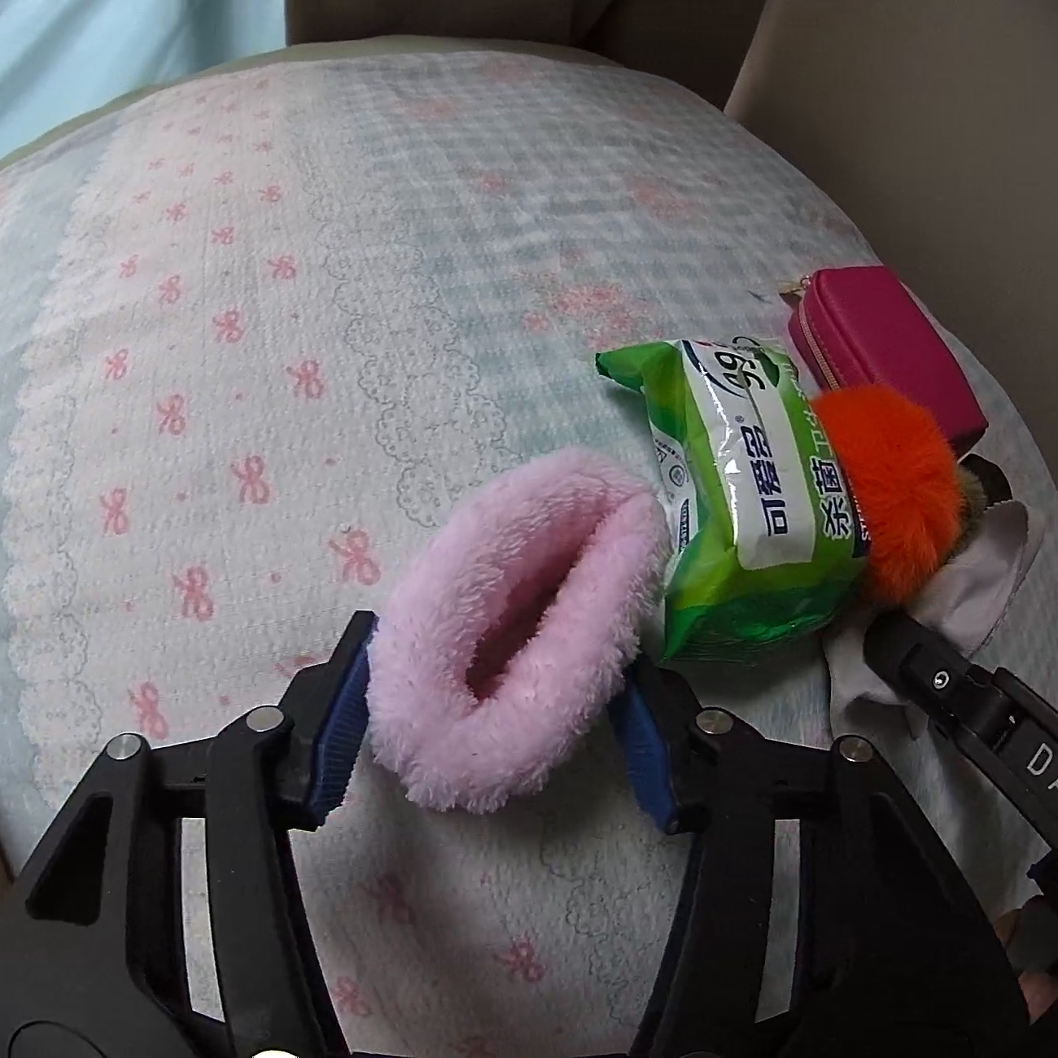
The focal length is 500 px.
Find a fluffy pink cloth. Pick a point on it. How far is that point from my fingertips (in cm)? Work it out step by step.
Where the fingertips would meet: pixel (492, 628), depth ≈ 13.1 cm
Fluffy pink cloth: pixel (507, 637), depth ≈ 9.2 cm
Ahead = object depth − fingertip depth = 9.2 − 13.1 = -3.9 cm
Right of the fingertips ≈ 0.3 cm
Down from the fingertips ≈ -0.8 cm
Distance = √(ahead² + right² + down²) = √((-3.9)² + 0.3² + (-0.8)²) = 4.0 cm
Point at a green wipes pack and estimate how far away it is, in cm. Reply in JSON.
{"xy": [769, 538], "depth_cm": 9.2}
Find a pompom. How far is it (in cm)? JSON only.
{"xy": [896, 456], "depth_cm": 10.5}
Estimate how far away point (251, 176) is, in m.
0.197
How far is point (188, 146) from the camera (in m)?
0.210
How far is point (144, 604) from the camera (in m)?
0.114
